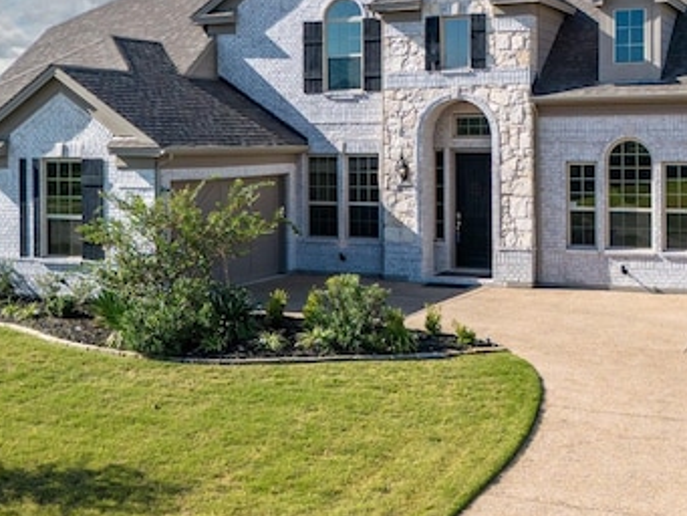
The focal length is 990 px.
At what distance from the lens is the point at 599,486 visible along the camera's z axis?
28.3ft

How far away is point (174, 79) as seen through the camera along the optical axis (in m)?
20.9

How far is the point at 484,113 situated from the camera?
64.4ft

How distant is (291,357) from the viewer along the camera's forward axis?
1321cm

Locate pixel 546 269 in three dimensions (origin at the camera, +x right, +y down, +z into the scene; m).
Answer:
(4.05, 0.22, 19.47)

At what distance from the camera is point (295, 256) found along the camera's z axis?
2200 cm

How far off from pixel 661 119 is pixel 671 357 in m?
6.59

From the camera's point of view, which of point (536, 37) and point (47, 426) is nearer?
point (47, 426)

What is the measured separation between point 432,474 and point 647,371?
4432mm

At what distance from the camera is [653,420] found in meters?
10.3

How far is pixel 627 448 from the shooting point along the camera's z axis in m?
9.52

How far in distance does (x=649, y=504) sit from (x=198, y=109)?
545 inches

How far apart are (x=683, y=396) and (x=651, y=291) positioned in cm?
762

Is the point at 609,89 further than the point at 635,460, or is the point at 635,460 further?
the point at 609,89

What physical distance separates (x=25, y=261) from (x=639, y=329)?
36.9 ft

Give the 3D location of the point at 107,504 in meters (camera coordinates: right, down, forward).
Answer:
(-2.03, 2.14, 8.84)

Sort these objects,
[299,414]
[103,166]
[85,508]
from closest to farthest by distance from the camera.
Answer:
[85,508] < [299,414] < [103,166]

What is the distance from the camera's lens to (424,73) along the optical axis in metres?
19.8

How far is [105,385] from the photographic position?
1251 cm

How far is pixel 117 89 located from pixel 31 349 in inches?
245

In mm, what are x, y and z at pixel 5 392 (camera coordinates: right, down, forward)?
(-4084, 1617, 12426)

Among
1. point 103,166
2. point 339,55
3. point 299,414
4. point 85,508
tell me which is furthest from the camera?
point 339,55

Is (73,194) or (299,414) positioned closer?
(299,414)
